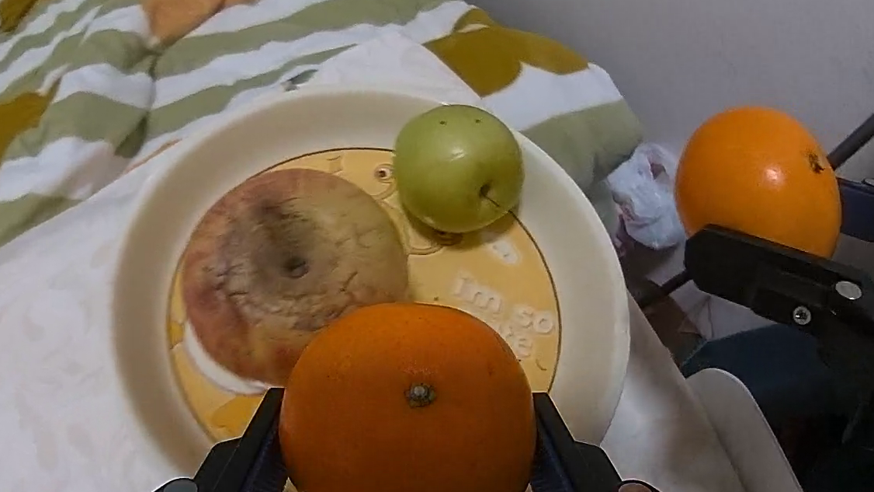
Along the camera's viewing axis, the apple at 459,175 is 17.9 centimeters out.
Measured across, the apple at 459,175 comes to 5.2 centimeters.
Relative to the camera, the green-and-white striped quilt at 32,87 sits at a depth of 48.8 centimeters.
